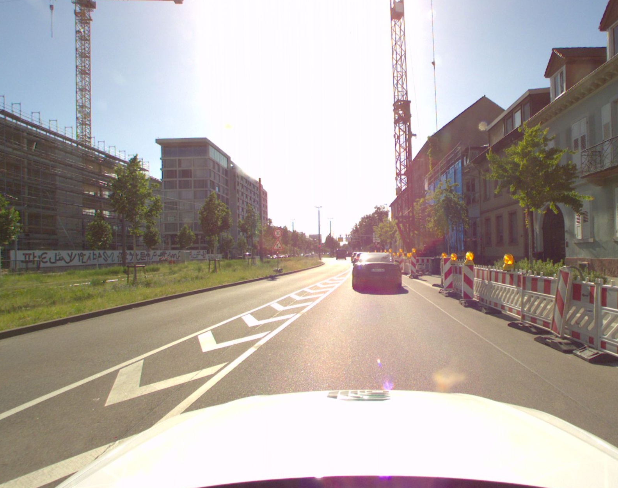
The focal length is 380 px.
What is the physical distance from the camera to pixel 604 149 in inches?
579

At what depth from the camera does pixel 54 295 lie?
15041mm

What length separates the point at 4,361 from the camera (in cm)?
595

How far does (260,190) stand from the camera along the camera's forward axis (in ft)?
139

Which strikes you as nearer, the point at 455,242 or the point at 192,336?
the point at 192,336

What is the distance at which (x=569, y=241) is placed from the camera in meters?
17.3

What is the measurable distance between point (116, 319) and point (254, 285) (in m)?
8.54

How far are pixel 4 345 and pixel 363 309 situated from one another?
703 cm

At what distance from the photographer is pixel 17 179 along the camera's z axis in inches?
2150

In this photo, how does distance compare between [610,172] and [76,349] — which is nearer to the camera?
[76,349]

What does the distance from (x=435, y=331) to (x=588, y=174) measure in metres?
12.8

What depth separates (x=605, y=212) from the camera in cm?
1470

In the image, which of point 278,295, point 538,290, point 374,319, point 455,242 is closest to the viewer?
point 538,290

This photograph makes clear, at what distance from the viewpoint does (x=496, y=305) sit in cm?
834

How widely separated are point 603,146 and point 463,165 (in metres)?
19.8

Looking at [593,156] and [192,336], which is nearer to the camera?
[192,336]

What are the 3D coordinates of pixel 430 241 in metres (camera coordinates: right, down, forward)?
(10.45, -0.20, 31.14)

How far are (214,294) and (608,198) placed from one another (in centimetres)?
1625

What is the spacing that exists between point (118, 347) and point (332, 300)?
6.31m

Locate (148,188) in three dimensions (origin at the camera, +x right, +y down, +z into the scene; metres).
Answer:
(-6.95, -2.41, 17.84)

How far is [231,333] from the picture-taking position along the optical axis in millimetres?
7263

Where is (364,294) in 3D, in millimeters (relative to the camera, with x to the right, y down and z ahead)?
(1998, 1732, 12857)

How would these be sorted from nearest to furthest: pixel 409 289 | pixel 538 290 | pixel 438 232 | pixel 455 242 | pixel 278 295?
1. pixel 538 290
2. pixel 278 295
3. pixel 409 289
4. pixel 438 232
5. pixel 455 242
